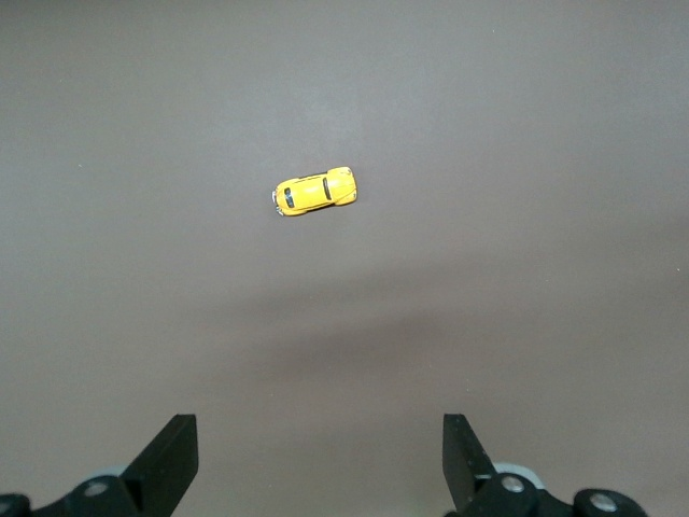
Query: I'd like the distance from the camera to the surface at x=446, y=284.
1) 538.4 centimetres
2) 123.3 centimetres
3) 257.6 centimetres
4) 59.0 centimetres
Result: 4
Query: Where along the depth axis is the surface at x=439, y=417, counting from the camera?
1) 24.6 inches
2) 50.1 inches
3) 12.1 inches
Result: 1
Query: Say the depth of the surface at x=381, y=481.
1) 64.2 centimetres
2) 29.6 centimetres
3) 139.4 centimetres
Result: 1
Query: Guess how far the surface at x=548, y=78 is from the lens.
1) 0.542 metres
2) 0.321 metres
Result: 1
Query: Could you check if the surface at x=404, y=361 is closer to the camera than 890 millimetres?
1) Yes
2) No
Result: 1
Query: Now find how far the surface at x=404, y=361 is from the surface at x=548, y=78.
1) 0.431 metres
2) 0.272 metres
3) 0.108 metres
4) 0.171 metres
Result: 1
